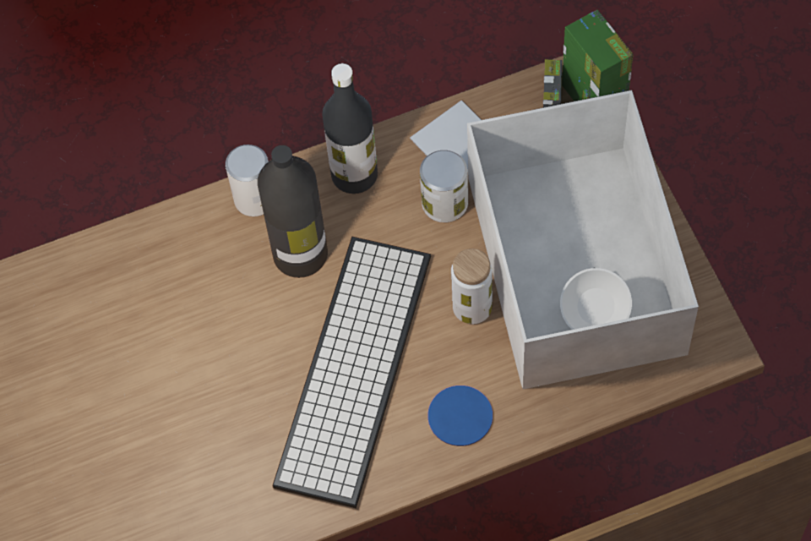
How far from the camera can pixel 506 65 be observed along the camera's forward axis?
4.26 metres

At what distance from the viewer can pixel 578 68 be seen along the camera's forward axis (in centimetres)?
313.9

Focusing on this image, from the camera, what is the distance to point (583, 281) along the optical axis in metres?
3.02

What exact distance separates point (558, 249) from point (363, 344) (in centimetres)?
34.7

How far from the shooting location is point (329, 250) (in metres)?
3.13

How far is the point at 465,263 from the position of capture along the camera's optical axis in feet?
9.65

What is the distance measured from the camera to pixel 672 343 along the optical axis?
297.0 centimetres

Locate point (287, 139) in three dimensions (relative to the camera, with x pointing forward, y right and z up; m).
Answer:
(4.196, -0.251, 0.278)

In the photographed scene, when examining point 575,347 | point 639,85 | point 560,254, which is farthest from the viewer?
point 639,85

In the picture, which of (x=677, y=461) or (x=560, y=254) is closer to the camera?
(x=560, y=254)

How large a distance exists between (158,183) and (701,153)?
3.759 ft

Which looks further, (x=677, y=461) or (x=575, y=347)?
(x=677, y=461)

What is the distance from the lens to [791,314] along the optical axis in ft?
13.01

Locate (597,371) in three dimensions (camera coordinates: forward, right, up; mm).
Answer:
(3005, 293, -154)

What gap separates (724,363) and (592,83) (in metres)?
0.49

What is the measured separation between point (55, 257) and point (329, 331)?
0.47 m

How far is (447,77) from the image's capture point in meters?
4.25
